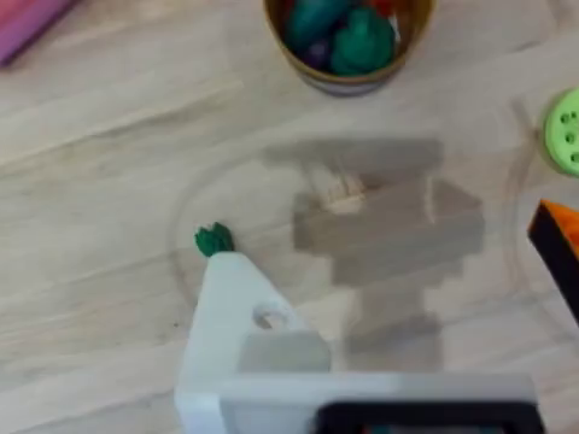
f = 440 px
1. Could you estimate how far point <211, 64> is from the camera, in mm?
486
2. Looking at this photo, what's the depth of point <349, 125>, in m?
0.463
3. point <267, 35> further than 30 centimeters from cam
Yes.
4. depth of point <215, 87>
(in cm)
48.4
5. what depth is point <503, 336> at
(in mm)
430
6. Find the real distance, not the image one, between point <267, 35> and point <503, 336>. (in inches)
15.9
